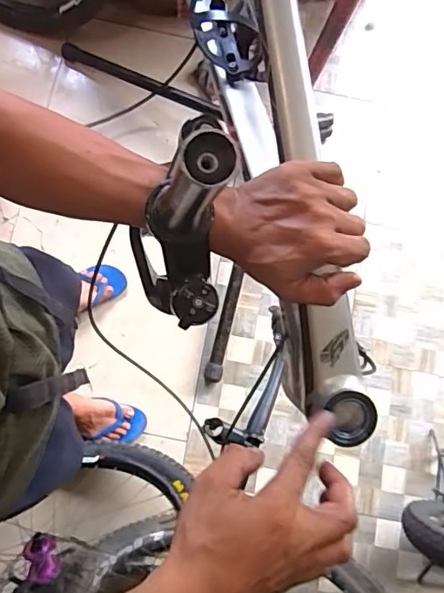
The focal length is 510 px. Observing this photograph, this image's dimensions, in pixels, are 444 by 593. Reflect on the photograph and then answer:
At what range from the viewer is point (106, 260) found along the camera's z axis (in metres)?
1.414

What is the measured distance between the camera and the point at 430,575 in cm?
147.8

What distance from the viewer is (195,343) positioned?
1434 millimetres

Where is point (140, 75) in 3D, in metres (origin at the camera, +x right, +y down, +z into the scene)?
(-0.242, -0.658, 1.434)

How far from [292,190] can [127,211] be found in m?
0.140

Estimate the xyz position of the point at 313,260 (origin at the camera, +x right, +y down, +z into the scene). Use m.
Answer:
(0.072, -0.032, 0.415)

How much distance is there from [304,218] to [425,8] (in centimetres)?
164.2

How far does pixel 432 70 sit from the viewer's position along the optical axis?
1687 millimetres

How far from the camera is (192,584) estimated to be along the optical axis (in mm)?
360

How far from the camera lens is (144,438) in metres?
1.378

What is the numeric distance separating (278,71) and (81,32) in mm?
1358

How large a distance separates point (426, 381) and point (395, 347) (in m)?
0.125

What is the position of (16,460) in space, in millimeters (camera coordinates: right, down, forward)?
(-214, 165, 531)

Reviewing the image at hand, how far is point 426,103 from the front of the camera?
167.8 centimetres

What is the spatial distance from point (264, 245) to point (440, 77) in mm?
1598

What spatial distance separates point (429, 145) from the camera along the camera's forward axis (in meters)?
1.632

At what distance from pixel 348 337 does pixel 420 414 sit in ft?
3.809

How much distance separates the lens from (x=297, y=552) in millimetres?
387
